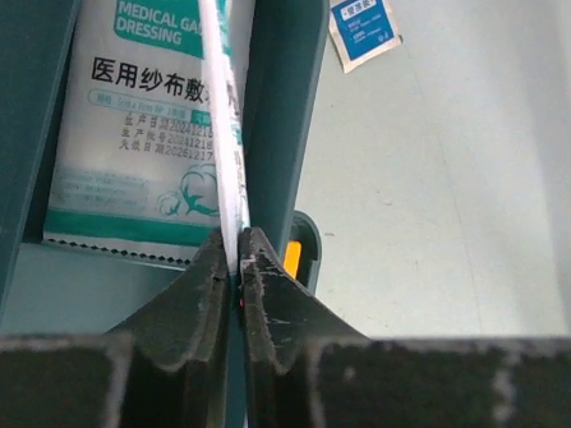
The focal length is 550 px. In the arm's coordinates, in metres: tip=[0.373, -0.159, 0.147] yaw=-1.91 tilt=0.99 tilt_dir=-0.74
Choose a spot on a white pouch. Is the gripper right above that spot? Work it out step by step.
White pouch: pixel (134, 192)
Spot straight below the gripper: (188, 231)
Error right in the picture ≈ -0.017 m
Error up in the picture ≈ 0.012 m
Picture right, in the arm's axes = (cos(yaw), sin(yaw)) = (cos(-1.91), sin(-1.91)) = (-0.333, -0.943)
Picture up, in the arm's axes = (-sin(yaw), cos(yaw)) = (0.943, -0.333)
Move = error right · picture right + error up · picture up = -0.017 · (-0.333, -0.943) + 0.012 · (0.943, -0.333) = (0.017, 0.012) m
Goal = tip + move = (0.373, -0.159) + (0.017, 0.012) = (0.390, -0.147) m
Distance to move = √(0.017² + 0.012²) = 0.021 m
Lined up (within 0.02 m)? 0.021 ≥ 0.02, so no
